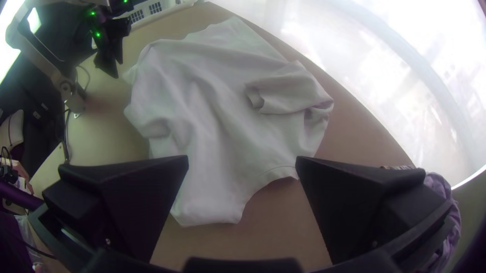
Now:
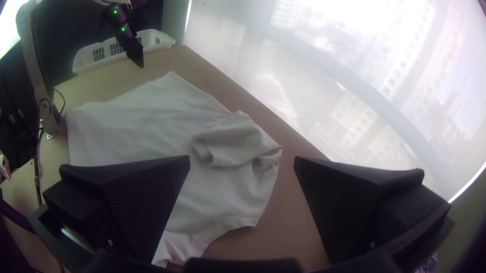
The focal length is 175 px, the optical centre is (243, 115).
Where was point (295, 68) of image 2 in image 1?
[326, 16]
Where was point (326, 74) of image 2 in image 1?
[359, 23]
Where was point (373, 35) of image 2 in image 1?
out of view
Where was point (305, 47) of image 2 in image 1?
out of view
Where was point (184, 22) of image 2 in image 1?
out of view
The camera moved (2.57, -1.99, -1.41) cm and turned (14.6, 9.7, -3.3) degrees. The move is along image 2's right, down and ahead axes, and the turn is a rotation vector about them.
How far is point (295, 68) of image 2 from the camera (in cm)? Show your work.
In image 1: (326, 16)
Lens distortion: too large to triangulate
Estimated depth ≈ 70.6 cm
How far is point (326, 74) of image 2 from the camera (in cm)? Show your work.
In image 1: (359, 23)
Lens distortion: too large to triangulate
Estimated depth ≈ 61.8 cm
